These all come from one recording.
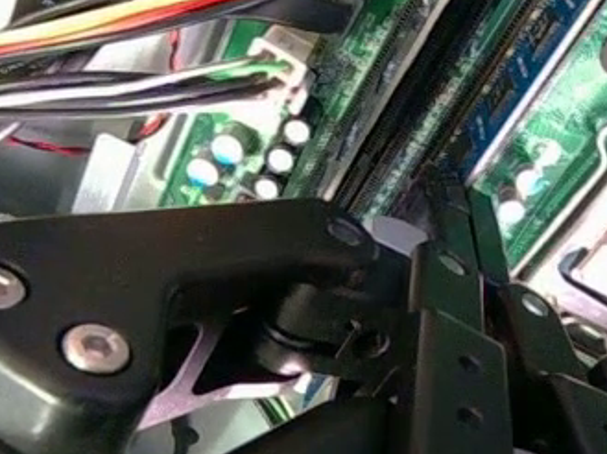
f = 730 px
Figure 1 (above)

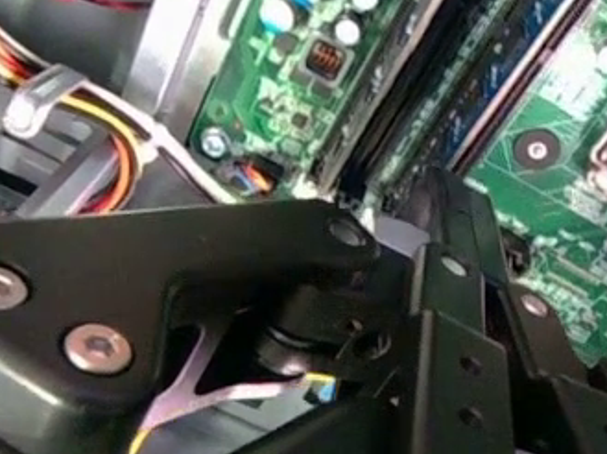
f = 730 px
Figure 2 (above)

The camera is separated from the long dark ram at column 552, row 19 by 0.163 meters.
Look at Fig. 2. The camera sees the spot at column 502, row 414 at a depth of 0.085 meters.
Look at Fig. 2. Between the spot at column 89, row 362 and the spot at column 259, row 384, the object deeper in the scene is the spot at column 259, row 384.
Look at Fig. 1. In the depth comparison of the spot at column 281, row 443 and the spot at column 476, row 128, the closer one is the spot at column 281, row 443.
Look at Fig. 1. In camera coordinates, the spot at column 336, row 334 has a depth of 0.115 meters.
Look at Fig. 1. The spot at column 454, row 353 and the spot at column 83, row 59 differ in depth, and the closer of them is the spot at column 454, row 353.
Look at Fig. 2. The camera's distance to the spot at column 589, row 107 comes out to 0.176 meters.
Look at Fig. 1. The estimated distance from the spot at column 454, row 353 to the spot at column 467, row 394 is 0.008 meters.
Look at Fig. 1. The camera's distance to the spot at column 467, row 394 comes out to 0.087 meters.
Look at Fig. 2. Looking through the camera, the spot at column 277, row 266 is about 0.106 meters away.
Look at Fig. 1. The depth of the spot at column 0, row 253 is 0.085 meters.
